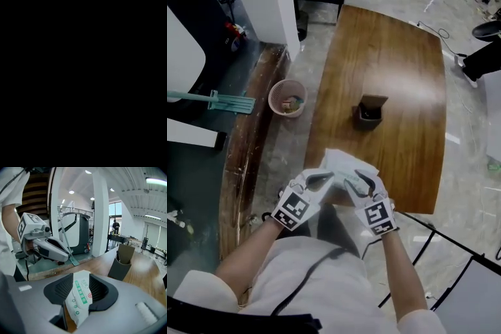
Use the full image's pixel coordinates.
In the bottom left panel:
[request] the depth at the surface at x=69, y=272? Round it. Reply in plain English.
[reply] 25 cm, roughly.
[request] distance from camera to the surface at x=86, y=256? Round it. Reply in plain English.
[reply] Its depth is about 130 cm.
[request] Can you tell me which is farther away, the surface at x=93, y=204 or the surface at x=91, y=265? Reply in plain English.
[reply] I think the surface at x=93, y=204.
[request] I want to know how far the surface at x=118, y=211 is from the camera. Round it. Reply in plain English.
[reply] That's 393 cm.
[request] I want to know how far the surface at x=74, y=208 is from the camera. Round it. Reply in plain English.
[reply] 522 cm or so.
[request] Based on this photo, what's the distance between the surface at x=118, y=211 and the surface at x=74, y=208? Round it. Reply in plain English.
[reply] Around 533 cm, point to point.
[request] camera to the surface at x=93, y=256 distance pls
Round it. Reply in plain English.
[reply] It's 130 cm away.
